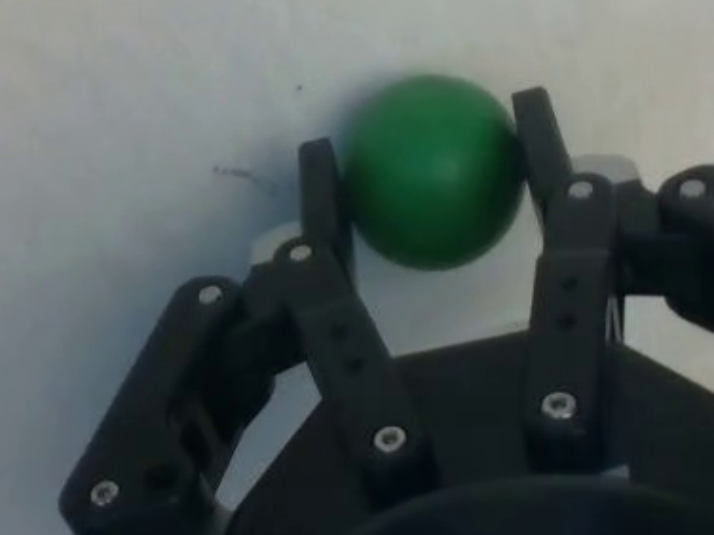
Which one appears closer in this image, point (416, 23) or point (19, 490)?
point (416, 23)

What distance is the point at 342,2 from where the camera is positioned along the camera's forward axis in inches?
10.46

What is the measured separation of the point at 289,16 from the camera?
26.4 centimetres

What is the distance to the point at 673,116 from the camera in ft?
0.994

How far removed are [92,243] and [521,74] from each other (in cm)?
11.3

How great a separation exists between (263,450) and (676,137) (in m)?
0.143

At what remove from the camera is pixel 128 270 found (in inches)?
11.38

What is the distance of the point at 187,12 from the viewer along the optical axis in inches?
10.16

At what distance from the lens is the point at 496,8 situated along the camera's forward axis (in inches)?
10.84

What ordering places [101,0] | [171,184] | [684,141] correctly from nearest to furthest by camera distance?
1. [101,0]
2. [171,184]
3. [684,141]

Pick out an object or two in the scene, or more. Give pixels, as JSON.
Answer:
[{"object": "ball", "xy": [435, 173]}]

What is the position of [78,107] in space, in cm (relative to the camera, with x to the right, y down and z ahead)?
(-6.4, -3.7, 26.3)

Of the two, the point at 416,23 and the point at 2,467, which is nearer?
the point at 416,23

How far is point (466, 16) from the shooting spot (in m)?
0.274

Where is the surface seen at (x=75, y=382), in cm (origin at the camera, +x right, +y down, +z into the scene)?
(-7.5, 3.1, 30.3)

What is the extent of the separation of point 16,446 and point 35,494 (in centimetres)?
1.8

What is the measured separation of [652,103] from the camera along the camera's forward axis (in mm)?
299

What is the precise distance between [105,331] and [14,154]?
0.179ft
